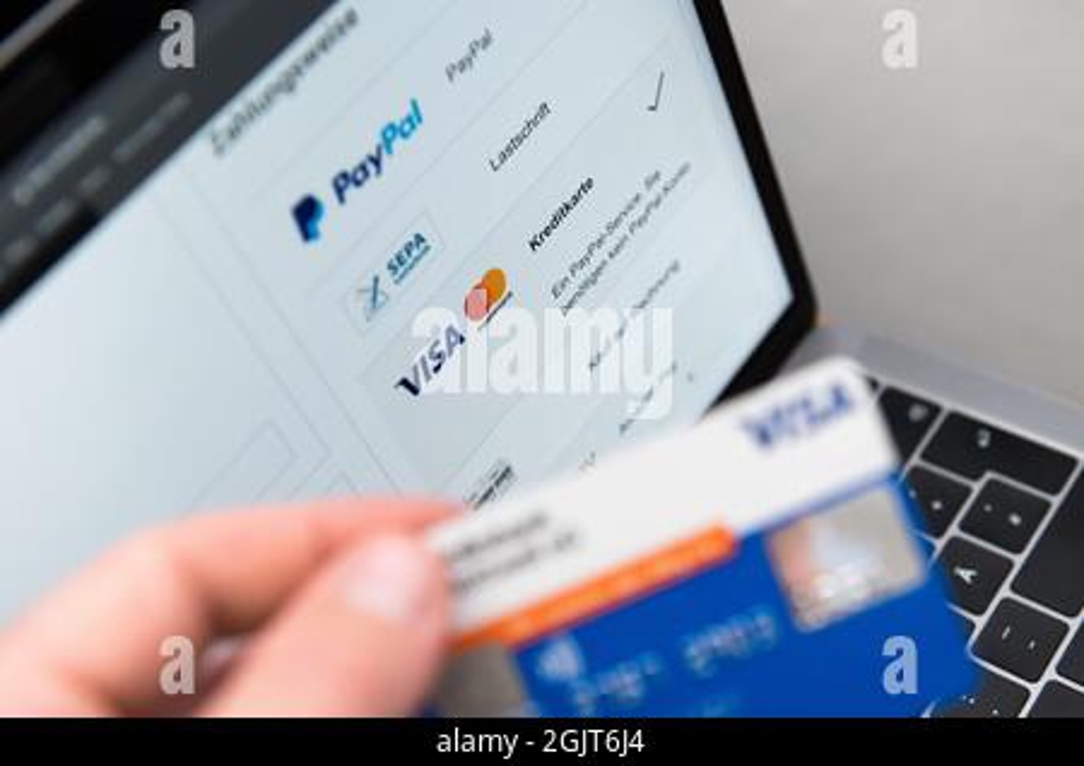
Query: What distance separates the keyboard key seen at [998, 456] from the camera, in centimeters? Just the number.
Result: 41.5
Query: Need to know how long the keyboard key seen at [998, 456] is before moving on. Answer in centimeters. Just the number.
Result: 2.5
